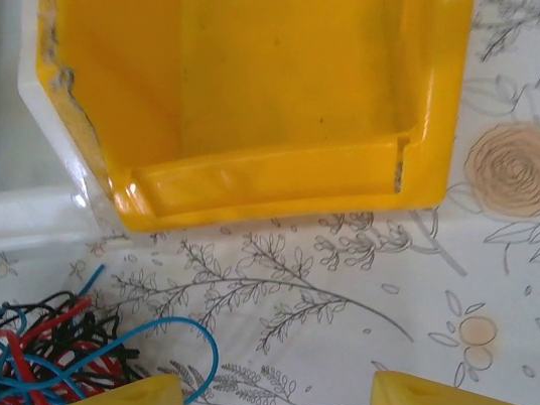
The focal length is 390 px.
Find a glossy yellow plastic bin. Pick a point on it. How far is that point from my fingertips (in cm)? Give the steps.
Where the fingertips would meet: pixel (276, 391), depth: about 9.3 cm
Glossy yellow plastic bin: pixel (249, 91), depth: about 18.4 cm
Ahead = object depth - fingertip depth = 18.4 - 9.3 = 9.1 cm
Right of the fingertips: about -1.2 cm
Down from the fingertips: about -10.6 cm
Distance = sqrt(ahead^2 + right^2 + down^2) = sqrt(9.1^2 + (-1.2)^2 + (-10.6)^2) = 14.0 cm
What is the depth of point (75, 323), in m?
0.185
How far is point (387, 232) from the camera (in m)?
0.163
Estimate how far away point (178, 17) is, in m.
0.197
